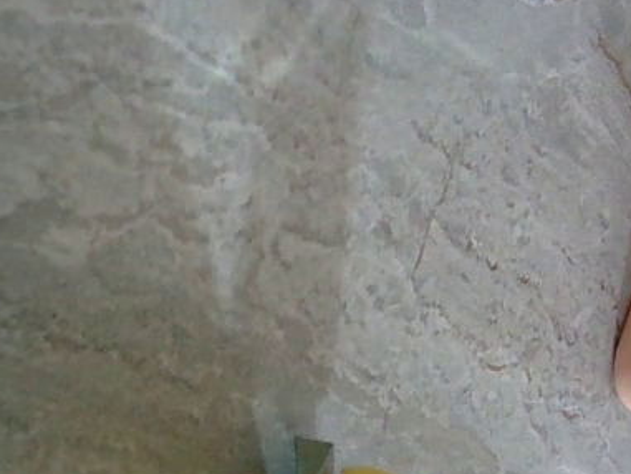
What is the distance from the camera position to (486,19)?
9.6 cm

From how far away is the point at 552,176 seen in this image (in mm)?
116

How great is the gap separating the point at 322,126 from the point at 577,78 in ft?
0.183

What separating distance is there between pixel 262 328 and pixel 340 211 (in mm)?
19

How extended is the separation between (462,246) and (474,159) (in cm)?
1.4

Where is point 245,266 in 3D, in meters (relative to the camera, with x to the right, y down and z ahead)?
(-0.009, 0.004, 0.080)

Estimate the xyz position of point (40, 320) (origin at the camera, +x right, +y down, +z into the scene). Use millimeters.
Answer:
(-29, 9, 66)

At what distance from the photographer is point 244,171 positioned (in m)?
0.077

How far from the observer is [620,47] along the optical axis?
0.120 m

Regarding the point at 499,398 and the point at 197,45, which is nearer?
the point at 197,45

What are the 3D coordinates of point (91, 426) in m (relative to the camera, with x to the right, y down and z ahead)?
(-0.026, 0.022, 0.072)

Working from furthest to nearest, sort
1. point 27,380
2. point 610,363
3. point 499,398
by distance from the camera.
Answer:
point 610,363, point 499,398, point 27,380

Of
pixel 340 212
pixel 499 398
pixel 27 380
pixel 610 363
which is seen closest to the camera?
pixel 27 380

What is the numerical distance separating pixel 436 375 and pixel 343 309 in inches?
1.07

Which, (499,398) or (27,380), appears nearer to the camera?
(27,380)

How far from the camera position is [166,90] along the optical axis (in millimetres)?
69

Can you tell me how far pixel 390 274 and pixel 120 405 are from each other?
0.043m

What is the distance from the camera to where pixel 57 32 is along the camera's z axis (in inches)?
2.39

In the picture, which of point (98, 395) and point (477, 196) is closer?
point (98, 395)

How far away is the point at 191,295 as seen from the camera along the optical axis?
7.6 cm

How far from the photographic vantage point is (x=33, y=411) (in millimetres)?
68

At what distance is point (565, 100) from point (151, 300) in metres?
0.080

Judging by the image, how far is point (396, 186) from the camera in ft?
0.305
